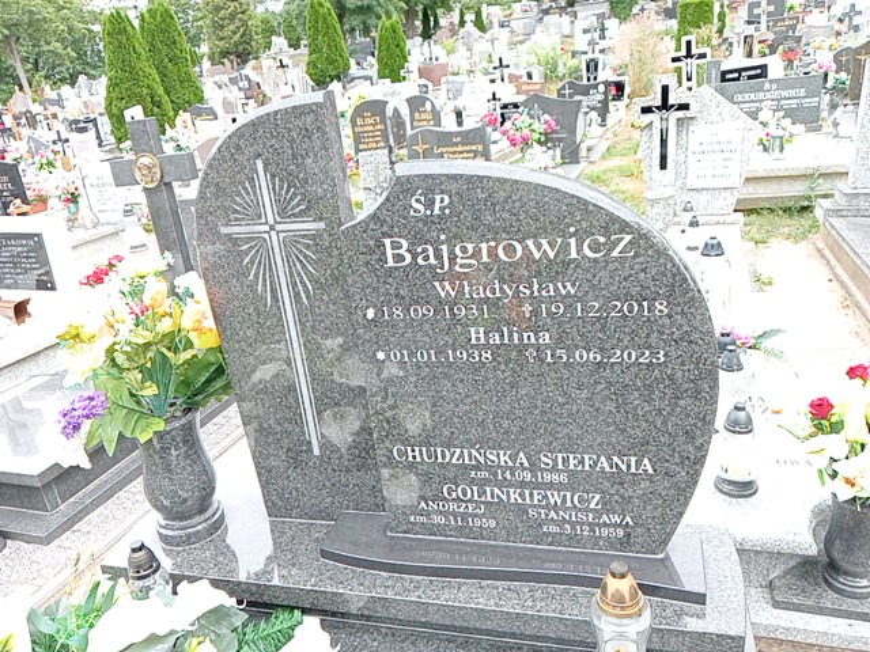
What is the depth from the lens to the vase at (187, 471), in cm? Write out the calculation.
Edges: (171, 419), (205, 541)
Physical size across the view ≈ 25.2 cm
Apparent size = √((205 - 171)² + (541 - 419)²) = 127 px
Focal length ≈ 700 px
Depth = focal length × physical size / apparent size = 700 × 25.2 / 127 = 138.9 cm
